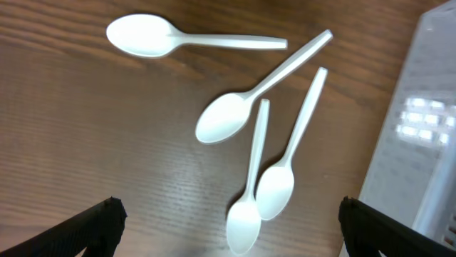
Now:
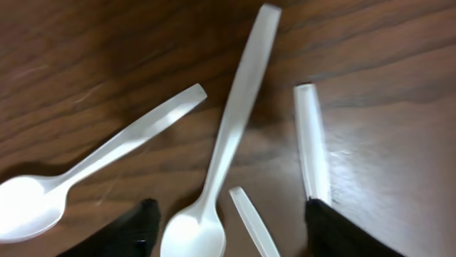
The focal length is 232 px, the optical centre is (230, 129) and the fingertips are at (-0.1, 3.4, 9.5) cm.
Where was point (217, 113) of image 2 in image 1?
[284, 57]
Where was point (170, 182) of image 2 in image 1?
[237, 76]
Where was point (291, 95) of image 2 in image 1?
[317, 69]
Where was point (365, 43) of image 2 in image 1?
[352, 67]
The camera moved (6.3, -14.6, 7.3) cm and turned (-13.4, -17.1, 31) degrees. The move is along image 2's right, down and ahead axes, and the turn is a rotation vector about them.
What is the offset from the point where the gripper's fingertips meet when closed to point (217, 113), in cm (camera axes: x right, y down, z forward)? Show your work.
Match in image 1: (284, 57)
Lens distortion: small
Corrected for the turn = (284, 57) rotated by (13.4, 17.1, -31) degrees = (299, -61)
Disparity in y = -61 - 113 = -174 px
Pixels from centre = -61 - 129 = -190 px
Depth = (focal length * move down - pixels from centre * move ahead) / disparity = (232 * (-14.6) - (-190) * 7.3) / (-174) = (-3387.2 - (-1387)) / (-174) = -2000.2 / (-174) = 11.5 cm
Right of the camera = (x - centre x) * depth / focal length = (217 - 230) * 11.5 / 232 = -0.6 cm
Down from the camera = (y - centre y) * depth / focal length = (113 - 129) * 11.5 / 232 = -0.8 cm
Offset = (right, down, depth) - fingertips = (-0.6, -0.8, 11.5) - (-0.1, 3.4, 9.5) = (-0.5, -4.2, 2.0) cm
Between the fingers? no
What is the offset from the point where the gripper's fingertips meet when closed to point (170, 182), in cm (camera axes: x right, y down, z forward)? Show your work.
Match in image 1: (237, 76)
Lens distortion: small
Corrected for the turn = (237, 76) rotated by (13.4, 17.1, -31) degrees = (261, -1)
Disparity in y = -1 - 182 = -183 px
Pixels from centre = -1 - 129 = -130 px
Depth = (focal length * move down - pixels from centre * move ahead) / disparity = (232 * (-14.6) - (-130) * 7.3) / (-183) = (-3387.2 - (-949)) / (-183) = -2438.2 / (-183) = 13.3 cm
Right of the camera = (x - centre x) * depth / focal length = (170 - 230) * 13.3 / 232 = -3.4 cm
Down from the camera = (y - centre y) * depth / focal length = (182 - 129) * 13.3 / 232 = 3.0 cm
Offset = (right, down, depth) - fingertips = (-3.4, 3.0, 13.3) - (-0.1, 3.4, 9.5) = (-3.3, -0.4, 3.8) cm
Between the fingers? no
